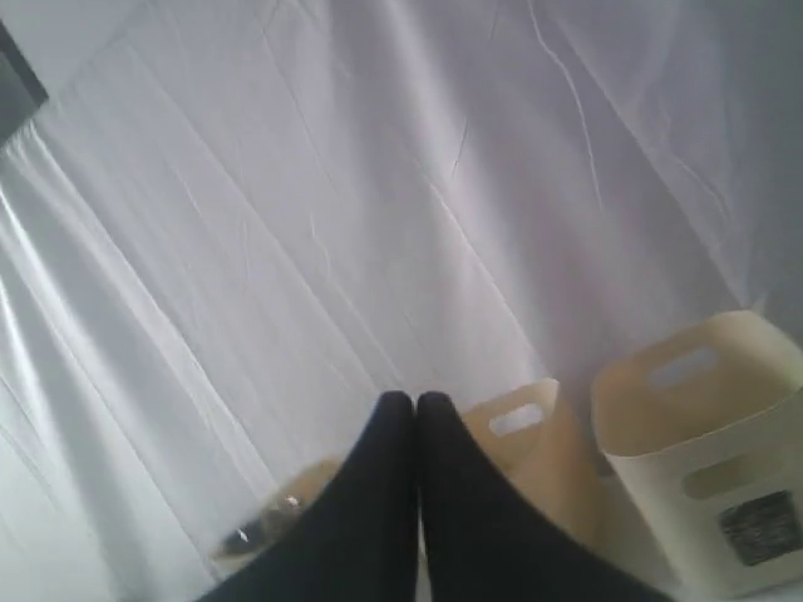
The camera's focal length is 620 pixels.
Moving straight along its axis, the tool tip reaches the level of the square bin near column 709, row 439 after thirty centimetres.
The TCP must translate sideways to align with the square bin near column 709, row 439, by twenty-four centimetres to the right.
